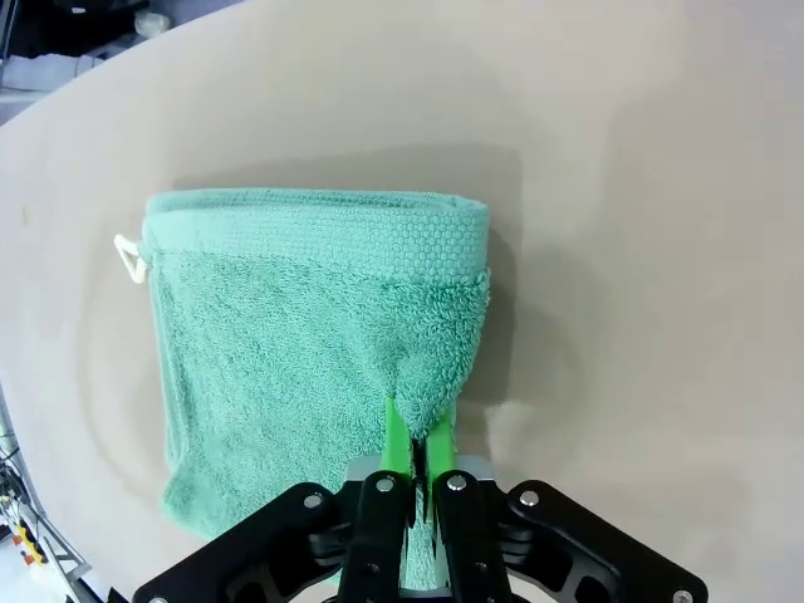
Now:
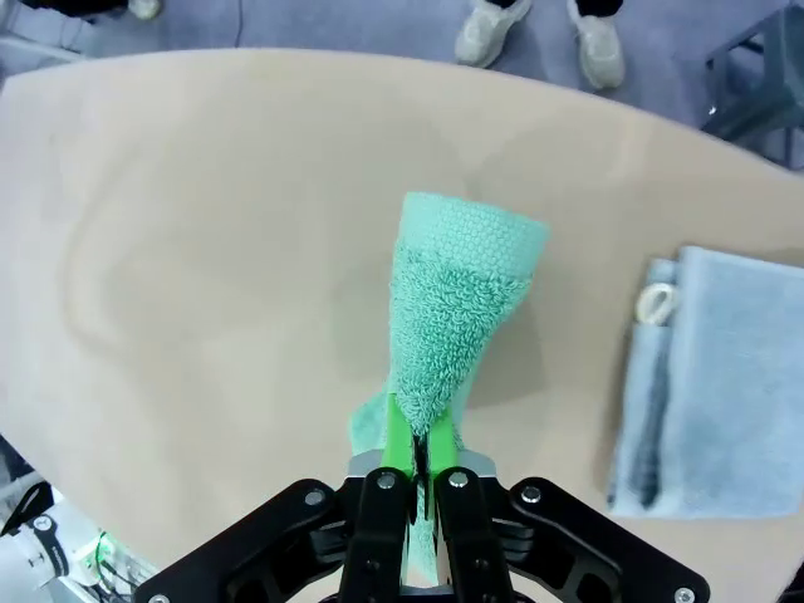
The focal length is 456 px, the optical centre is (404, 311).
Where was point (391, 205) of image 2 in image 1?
[657, 269]
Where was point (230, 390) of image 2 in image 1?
hidden
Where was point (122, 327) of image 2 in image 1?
[170, 476]
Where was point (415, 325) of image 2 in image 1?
moved
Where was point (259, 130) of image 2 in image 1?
[313, 132]
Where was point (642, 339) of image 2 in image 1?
out of view
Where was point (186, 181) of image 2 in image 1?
hidden
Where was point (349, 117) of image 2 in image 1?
[517, 71]
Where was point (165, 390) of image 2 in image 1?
hidden
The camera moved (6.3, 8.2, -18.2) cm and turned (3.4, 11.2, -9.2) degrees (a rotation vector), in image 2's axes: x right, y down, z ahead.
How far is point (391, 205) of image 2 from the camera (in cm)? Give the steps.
Match in image 1: (657, 269)
Lens distortion: too large to triangulate
Depth by eye ≈ 32.2 cm
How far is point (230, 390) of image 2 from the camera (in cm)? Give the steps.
Match in image 1: hidden, so can't triangulate
Depth by eye ≈ 38.1 cm
